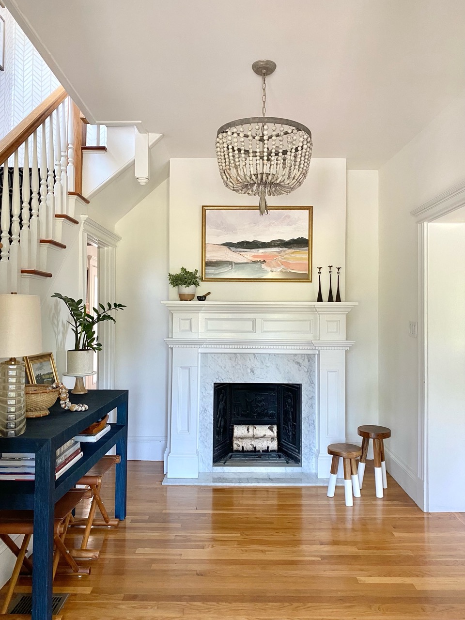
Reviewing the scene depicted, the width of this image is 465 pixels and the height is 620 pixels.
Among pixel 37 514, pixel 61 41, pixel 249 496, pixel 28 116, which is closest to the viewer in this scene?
pixel 37 514

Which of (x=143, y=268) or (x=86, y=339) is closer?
(x=86, y=339)

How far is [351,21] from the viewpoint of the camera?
208 centimetres

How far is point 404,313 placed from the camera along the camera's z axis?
364 centimetres

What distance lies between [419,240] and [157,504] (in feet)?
9.26

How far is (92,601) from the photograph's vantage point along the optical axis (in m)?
2.14

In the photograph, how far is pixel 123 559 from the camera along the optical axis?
2.50m

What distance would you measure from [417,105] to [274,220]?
1517 millimetres

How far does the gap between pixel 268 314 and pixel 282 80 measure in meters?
1.94

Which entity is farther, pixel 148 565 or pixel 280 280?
pixel 280 280

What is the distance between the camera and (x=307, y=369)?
4.02 meters

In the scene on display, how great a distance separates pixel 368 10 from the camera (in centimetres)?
201

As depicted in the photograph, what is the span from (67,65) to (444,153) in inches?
98.1

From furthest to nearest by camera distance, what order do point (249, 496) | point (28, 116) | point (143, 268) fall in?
1. point (143, 268)
2. point (249, 496)
3. point (28, 116)

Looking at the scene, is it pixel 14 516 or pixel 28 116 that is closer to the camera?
pixel 14 516

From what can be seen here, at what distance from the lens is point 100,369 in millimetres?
4309

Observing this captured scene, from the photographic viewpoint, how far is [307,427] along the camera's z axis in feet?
13.1

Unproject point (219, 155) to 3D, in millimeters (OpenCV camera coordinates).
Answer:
(-70, -844, 2363)

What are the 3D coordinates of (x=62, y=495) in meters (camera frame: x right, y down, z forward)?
(-0.76, 0.83, 1.95)

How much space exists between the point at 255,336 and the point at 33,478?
2302 mm

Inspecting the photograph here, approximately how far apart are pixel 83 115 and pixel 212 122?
0.94 meters

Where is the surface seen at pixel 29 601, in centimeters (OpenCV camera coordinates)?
(-99, 142, 212)

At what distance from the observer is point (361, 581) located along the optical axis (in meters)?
2.32
